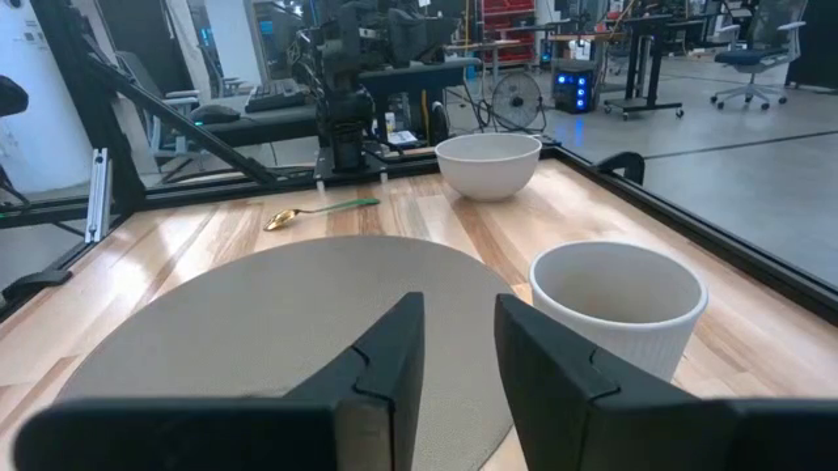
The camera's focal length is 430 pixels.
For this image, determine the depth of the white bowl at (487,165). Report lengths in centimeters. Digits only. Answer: 56.3
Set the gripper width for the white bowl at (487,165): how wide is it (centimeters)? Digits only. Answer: 13.5
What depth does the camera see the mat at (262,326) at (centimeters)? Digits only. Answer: 38.5
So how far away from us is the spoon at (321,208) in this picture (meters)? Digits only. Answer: 0.638
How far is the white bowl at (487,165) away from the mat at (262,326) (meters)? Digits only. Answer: 0.342
